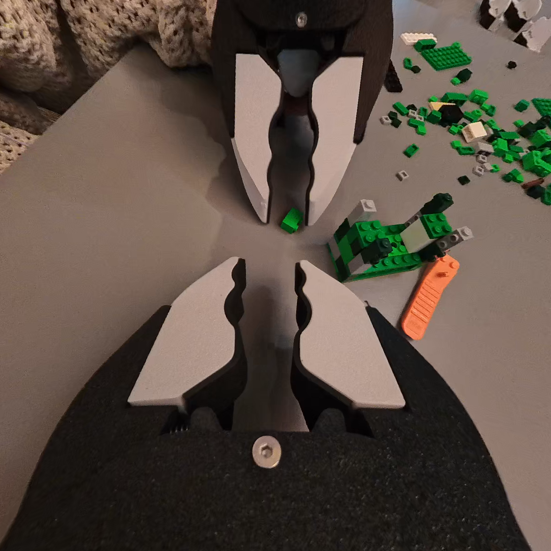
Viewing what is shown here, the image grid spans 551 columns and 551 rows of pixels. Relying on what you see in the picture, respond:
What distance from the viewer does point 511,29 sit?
0.466 m

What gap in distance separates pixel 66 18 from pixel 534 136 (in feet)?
1.600

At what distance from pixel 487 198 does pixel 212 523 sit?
0.310 m

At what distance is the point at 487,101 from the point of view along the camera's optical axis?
0.303m

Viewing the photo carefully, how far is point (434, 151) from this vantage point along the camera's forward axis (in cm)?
25.0

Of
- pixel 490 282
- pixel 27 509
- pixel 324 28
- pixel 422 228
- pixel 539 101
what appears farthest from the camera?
pixel 539 101

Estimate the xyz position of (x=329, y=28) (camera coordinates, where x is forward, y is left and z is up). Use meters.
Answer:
(0.130, -0.027, 0.126)

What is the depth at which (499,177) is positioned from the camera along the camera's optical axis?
0.254 m

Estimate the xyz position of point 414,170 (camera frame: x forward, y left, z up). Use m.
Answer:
(0.235, -0.128, 0.097)

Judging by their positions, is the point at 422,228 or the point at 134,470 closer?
the point at 134,470

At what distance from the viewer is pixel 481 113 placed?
0.953 feet

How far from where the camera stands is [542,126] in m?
0.287

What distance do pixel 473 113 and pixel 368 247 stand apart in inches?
10.84

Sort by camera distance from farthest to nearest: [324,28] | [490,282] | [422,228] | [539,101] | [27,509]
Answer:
1. [539,101]
2. [490,282]
3. [422,228]
4. [324,28]
5. [27,509]

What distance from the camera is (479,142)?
0.887ft

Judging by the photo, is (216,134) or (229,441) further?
(216,134)

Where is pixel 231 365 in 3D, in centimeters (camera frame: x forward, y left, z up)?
(7.0, 1.3, -2.6)

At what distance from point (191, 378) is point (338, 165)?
144mm

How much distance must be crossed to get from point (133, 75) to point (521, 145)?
0.397 metres

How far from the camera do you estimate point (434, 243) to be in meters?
0.163

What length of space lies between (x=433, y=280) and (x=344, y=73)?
14.6 centimetres

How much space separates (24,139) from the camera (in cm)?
21.1

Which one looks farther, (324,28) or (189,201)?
(189,201)
